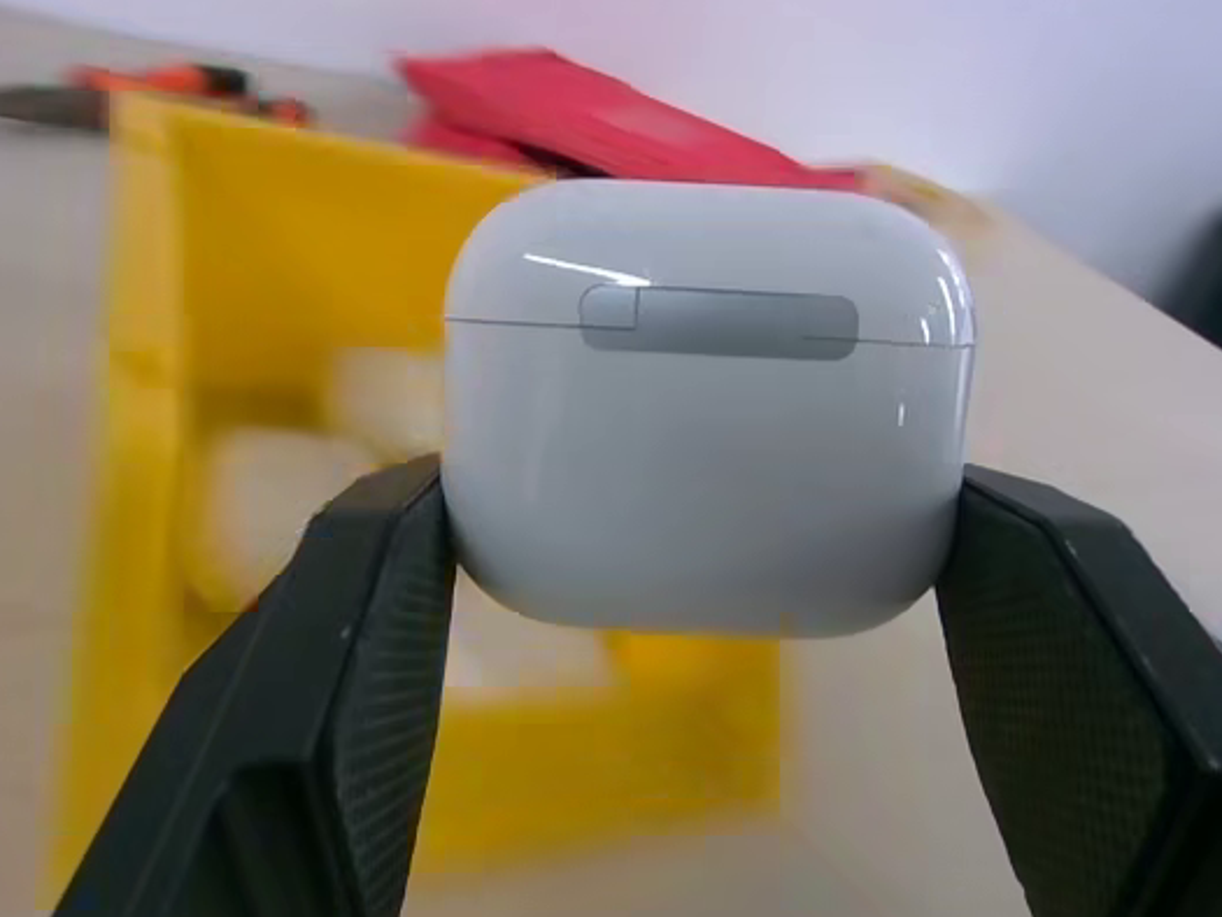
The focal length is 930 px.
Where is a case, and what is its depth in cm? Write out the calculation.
Location: (713, 401)
Edge pixels: (445, 396), (964, 422)
Apparent size = √((964 - 445)² + (422 - 396)²) = 520 px
Real size ≈ 4.9 cm
Distance = focal length · real size / apparent size = 930 · 4.9 / 520 = 8.8 cm
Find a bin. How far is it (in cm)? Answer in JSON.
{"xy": [143, 450], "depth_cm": 14.4}
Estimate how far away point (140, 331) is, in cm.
16.4
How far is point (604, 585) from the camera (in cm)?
8.9
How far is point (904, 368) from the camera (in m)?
0.084
